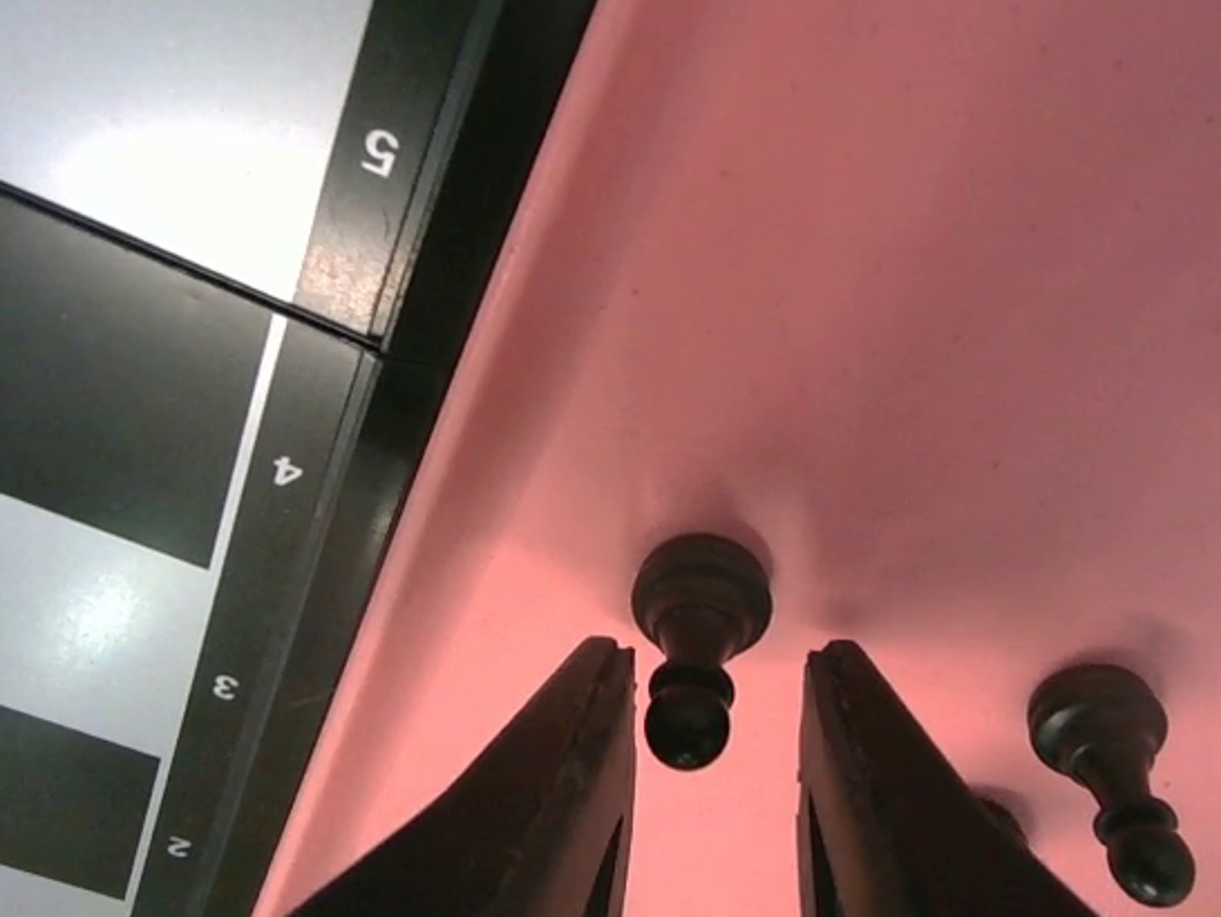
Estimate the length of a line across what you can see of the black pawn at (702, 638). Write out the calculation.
Real span ≈ 2.4 cm
Edge pixels: (702, 535), (702, 766)
Apparent span = 766 − 535 = 231 px
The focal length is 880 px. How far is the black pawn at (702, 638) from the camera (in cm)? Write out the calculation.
Depth = focal length × real span / apparent span = 880 × 2.4 / 231 = 9.1 cm
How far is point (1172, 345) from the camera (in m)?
0.08
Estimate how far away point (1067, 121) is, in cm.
7.5
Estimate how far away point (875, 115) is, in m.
0.07
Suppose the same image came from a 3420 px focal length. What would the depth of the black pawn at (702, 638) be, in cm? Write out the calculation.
Depth = focal length × real span / apparent span = 3420 × 2.4 / 231 = 35.5 cm
